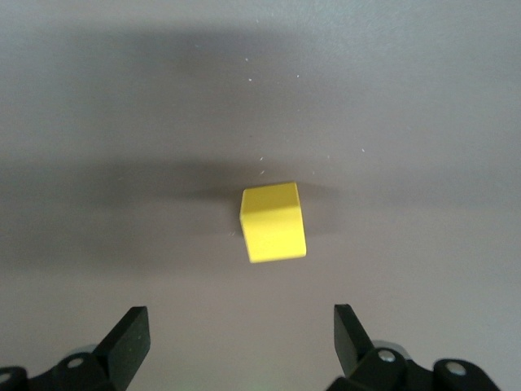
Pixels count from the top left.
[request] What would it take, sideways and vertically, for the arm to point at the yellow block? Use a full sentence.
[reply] To point right at the yellow block, I need to shift 0.020 m to the right and 0.025 m up.
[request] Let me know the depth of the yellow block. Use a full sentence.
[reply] The distance from the camera to the yellow block is 0.266 m.
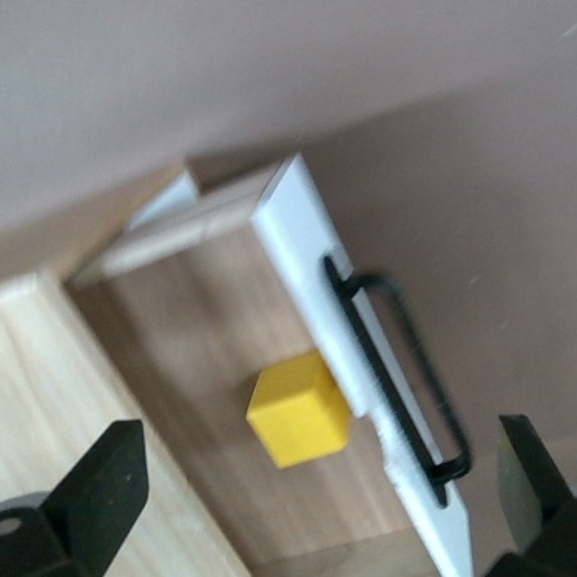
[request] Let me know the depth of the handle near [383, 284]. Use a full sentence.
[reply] The distance from the camera to the handle is 0.367 m.
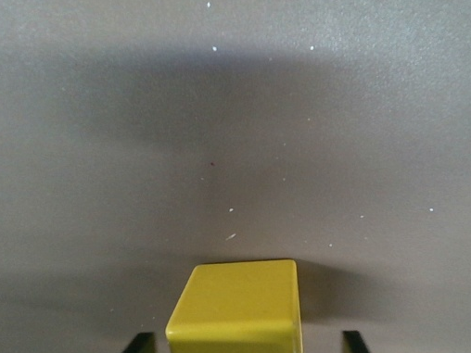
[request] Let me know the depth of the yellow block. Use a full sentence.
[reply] The distance from the camera to the yellow block is 0.141 m.
